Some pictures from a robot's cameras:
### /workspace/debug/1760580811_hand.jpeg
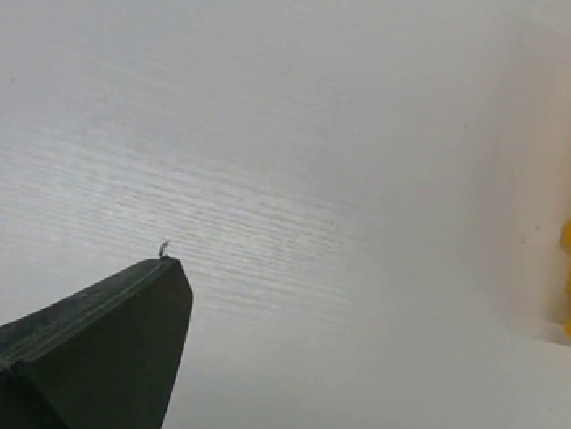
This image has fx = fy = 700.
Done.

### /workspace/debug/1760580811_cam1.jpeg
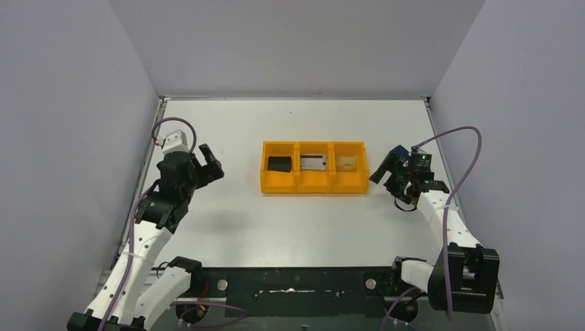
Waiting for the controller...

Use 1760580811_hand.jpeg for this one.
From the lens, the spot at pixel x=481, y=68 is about 38 cm away.
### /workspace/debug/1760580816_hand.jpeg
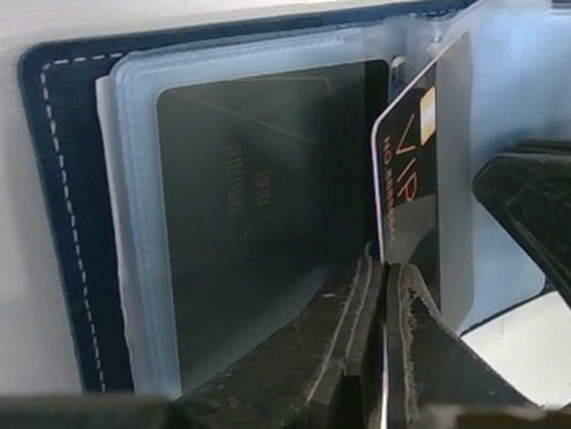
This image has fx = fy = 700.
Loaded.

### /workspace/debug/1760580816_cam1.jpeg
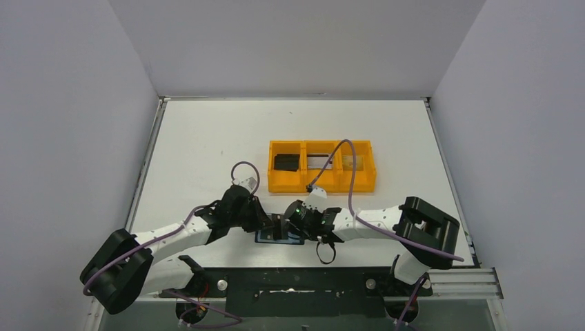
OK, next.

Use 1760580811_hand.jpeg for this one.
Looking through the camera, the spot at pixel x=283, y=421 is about 34 cm away.
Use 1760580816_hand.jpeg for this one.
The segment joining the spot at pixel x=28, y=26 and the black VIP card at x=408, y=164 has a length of 8 cm.
